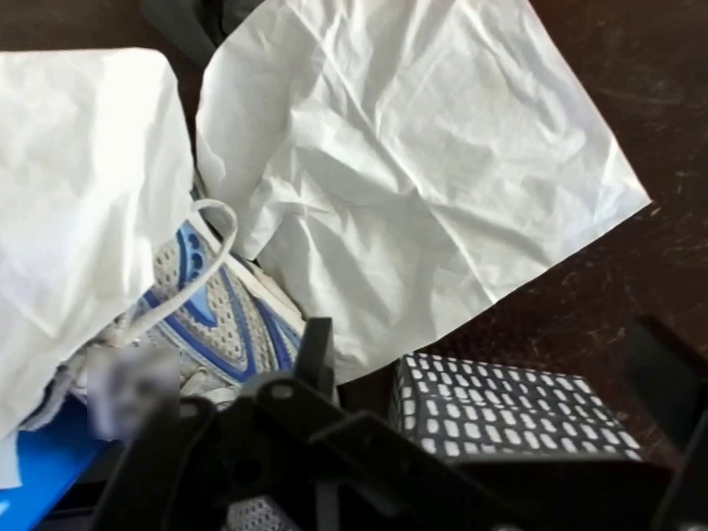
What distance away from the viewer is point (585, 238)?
0.290 m

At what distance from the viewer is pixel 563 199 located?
28.3 cm

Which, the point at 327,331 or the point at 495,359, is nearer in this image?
the point at 327,331

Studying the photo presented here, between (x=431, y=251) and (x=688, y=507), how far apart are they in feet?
0.736

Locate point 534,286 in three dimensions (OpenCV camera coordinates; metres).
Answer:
(0.102, 0.012, 0.300)

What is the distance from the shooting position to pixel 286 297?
30.0cm

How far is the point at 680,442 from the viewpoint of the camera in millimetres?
128

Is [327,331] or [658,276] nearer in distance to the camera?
[327,331]

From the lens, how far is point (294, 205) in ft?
0.924

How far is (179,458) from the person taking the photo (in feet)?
0.311

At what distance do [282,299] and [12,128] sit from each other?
5.75 inches

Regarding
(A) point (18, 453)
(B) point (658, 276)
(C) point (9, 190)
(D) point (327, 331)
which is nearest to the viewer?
(D) point (327, 331)

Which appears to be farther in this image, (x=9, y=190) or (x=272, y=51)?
(x=272, y=51)

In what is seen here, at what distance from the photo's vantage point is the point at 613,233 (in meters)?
0.290

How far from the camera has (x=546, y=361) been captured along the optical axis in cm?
31.0

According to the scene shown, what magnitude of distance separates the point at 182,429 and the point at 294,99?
205mm

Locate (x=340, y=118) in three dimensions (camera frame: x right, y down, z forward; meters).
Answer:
(-0.007, -0.075, 0.276)

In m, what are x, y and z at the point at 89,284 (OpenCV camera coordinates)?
(-0.095, 0.007, 0.201)

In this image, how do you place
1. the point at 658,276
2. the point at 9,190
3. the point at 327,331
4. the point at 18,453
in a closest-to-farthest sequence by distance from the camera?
the point at 327,331, the point at 9,190, the point at 18,453, the point at 658,276

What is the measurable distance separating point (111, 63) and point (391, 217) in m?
0.147

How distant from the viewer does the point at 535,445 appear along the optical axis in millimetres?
220

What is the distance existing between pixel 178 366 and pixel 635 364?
18.7 centimetres

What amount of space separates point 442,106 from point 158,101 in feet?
0.454
